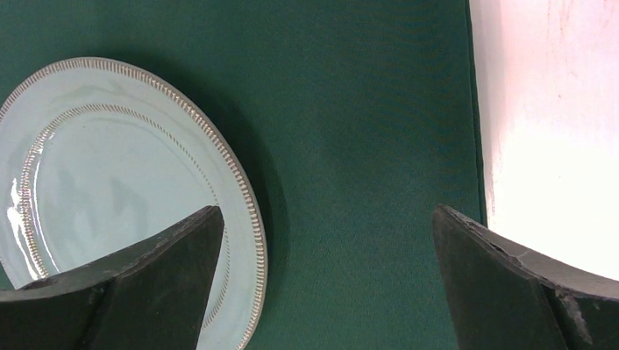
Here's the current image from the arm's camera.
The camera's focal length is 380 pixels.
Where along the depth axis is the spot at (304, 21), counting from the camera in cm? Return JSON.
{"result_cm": 19.5}
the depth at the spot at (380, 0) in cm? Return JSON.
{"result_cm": 18.0}
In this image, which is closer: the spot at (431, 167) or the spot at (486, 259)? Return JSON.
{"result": "spot at (486, 259)"}
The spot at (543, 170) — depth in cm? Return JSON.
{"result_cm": 17.8}
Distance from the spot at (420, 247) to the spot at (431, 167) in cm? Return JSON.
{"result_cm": 4.5}
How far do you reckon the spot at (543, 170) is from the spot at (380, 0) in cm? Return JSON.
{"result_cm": 11.4}
